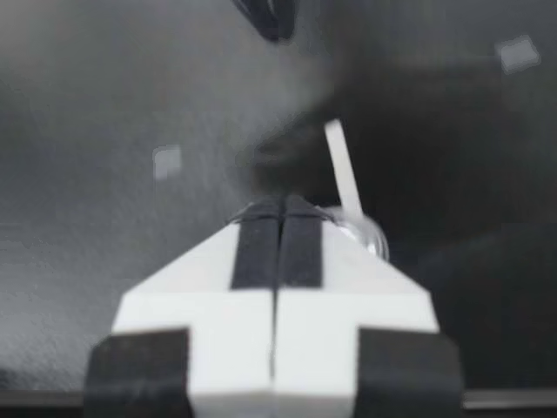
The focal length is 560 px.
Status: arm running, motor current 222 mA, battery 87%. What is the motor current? The motor current is 222 mA.
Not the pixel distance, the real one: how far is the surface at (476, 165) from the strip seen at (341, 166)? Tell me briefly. They're about 2.8 inches apart.
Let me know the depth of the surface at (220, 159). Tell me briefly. Approximately 13.5 inches.
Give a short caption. Gripper over a thin stick and clear object
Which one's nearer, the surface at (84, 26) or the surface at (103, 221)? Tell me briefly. The surface at (103, 221) sits closer.
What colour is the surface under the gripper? Dark grey or black
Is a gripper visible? Yes, a gripper is visible.
